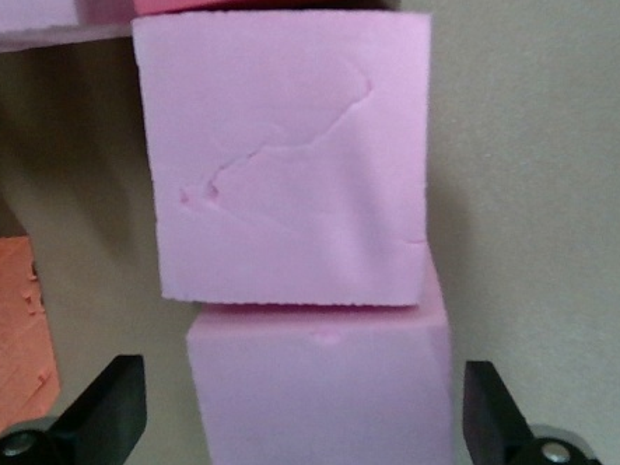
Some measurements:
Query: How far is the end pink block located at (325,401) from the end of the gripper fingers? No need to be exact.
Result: 0.04 meters
